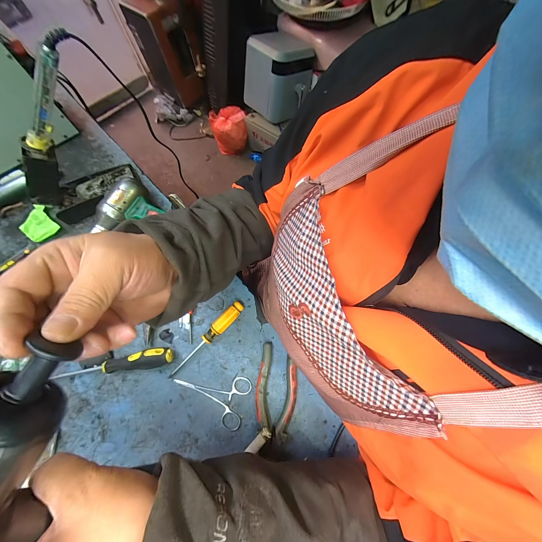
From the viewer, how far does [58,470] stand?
17.1 cm

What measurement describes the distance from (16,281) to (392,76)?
0.282 meters

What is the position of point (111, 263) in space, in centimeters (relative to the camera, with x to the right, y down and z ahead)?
(-11.5, -0.6, 16.9)

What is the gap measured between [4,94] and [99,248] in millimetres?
582

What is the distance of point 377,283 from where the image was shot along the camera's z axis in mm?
176

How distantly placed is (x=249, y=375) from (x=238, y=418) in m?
0.058

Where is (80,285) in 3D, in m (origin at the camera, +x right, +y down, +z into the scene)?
(-0.131, 0.010, 0.161)

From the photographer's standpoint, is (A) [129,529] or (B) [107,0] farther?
(B) [107,0]

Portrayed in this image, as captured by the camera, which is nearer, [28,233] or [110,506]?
[110,506]

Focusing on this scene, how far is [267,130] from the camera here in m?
1.428

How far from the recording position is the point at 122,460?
0.330 metres

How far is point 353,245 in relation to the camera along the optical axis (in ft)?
0.607

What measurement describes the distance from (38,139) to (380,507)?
64.2cm

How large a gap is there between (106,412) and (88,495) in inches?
8.88

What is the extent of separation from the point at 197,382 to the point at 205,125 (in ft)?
6.251

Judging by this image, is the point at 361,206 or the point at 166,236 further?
the point at 166,236

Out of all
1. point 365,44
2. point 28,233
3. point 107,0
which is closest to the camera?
point 365,44

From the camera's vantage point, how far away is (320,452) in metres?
0.322

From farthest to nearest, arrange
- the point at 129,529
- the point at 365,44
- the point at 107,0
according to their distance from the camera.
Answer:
the point at 107,0
the point at 365,44
the point at 129,529

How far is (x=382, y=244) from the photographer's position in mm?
169

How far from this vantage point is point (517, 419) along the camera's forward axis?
131mm

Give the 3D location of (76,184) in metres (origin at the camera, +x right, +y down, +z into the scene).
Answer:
(-0.397, -0.176, 0.477)

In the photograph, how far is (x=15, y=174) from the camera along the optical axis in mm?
464
